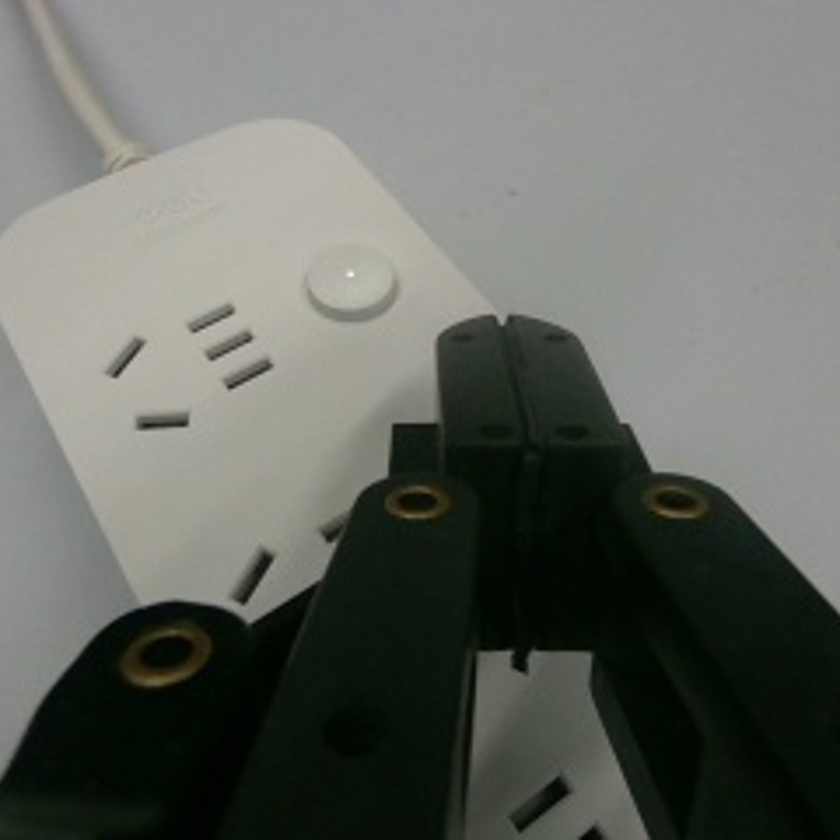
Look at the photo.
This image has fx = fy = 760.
[INFO] width of the round switch button at (351,281): 15 mm
[INFO] depth of the round switch button at (351,281): 125 mm
[INFO] est. distance the round switch button at (351,281) to the power strip at (162,369): 33 mm
